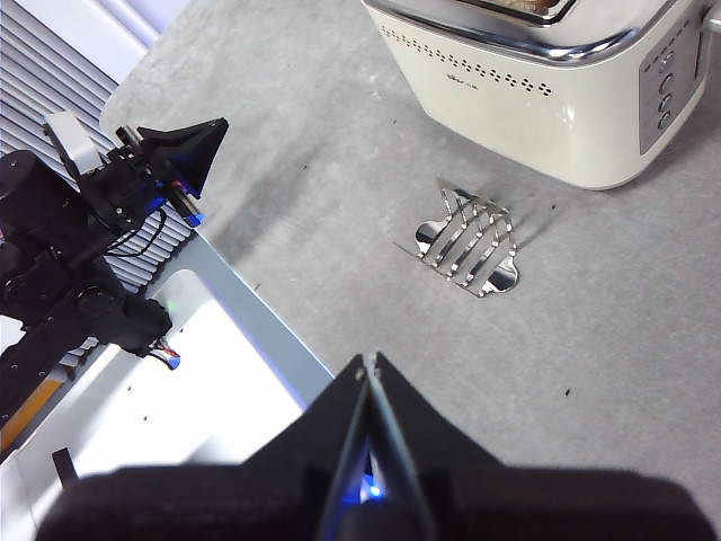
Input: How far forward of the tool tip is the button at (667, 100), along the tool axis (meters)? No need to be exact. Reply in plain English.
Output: The forward offset of the button at (667, 100) from the gripper's fingertips along the tool axis is 0.27 meters.
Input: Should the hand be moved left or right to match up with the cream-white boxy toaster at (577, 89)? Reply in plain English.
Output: With respect to the fingers, the cream-white boxy toaster at (577, 89) is located on the right.
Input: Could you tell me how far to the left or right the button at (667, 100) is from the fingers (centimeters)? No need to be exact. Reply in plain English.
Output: The side offset from the fingertips to the button at (667, 100) works out to 21 centimeters right.
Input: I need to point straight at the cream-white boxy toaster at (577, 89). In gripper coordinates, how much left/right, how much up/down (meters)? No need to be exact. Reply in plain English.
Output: To center the cream-white boxy toaster at (577, 89) on the tool axis, the gripper moves 0.13 meters right and 0.06 meters up.
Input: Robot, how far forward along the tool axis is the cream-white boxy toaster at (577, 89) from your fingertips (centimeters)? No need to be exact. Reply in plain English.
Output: Only counting the approach direction, the cream-white boxy toaster at (577, 89) is forward of the fingertip plane by 24 centimeters.
